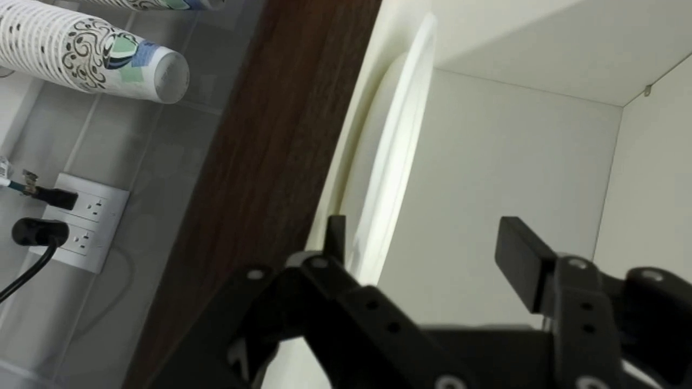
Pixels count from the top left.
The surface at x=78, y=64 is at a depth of 0.441 meters.
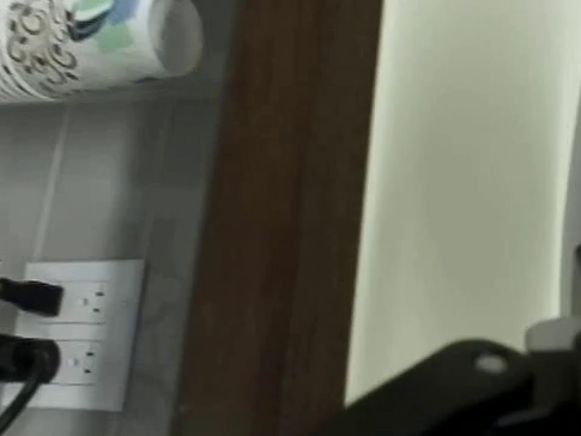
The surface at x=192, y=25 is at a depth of 0.653 meters.
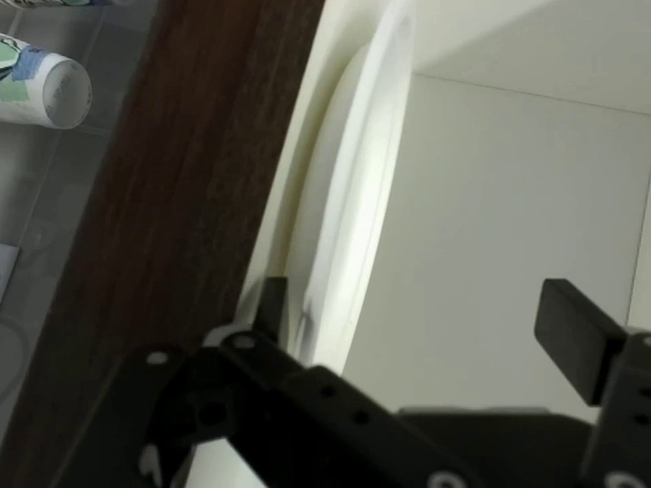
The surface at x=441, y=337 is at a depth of 0.437 meters.
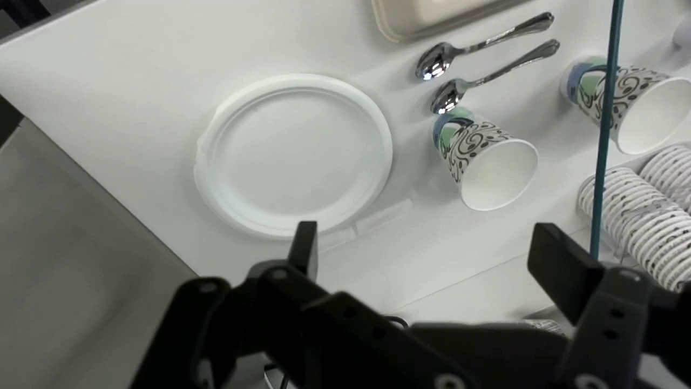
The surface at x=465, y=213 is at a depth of 0.599 meters.
